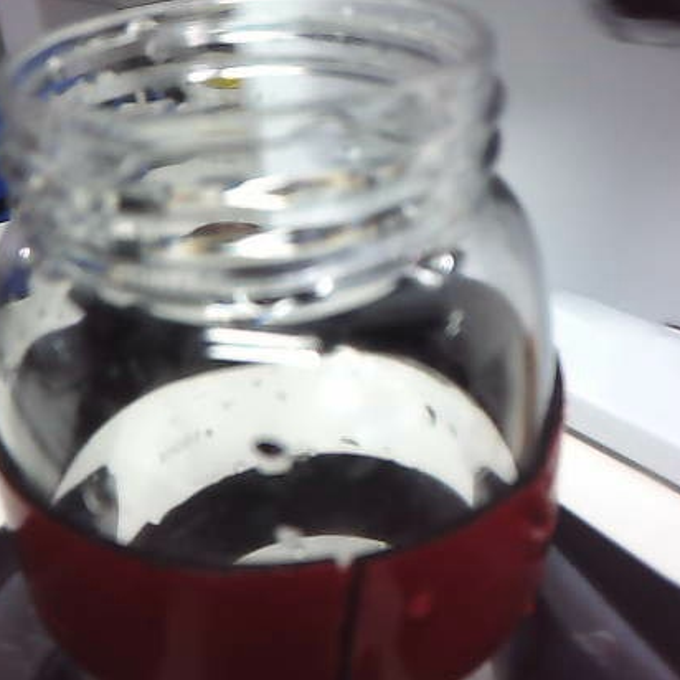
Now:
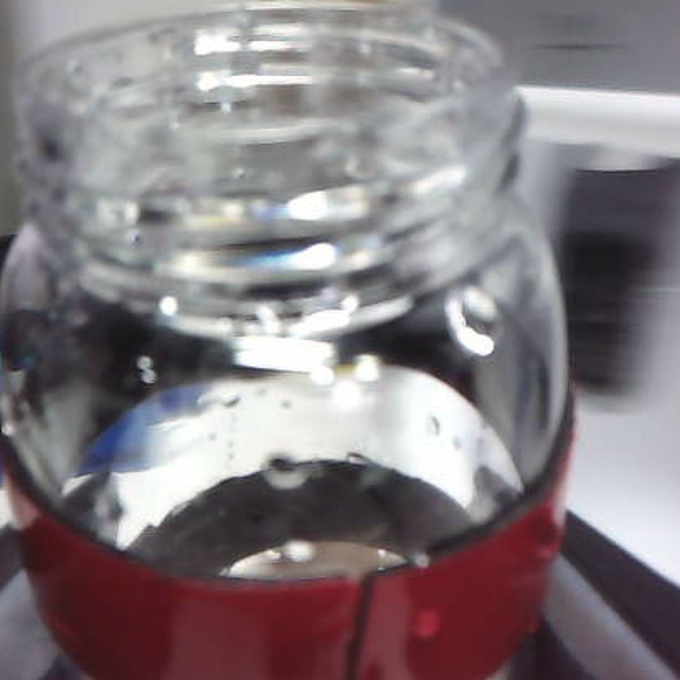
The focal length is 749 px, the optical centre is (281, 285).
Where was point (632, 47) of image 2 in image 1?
out of view
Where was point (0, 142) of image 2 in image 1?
out of view
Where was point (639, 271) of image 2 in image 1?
out of view
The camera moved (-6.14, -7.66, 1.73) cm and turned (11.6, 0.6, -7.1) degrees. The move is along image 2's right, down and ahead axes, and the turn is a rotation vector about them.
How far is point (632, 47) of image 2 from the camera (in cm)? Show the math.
In image 1: out of view, so can't triangulate
Depth by eye ≈ 19.9 cm
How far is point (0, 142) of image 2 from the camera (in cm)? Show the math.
In image 1: out of view, so can't triangulate
Depth by eye ≈ 340.4 cm
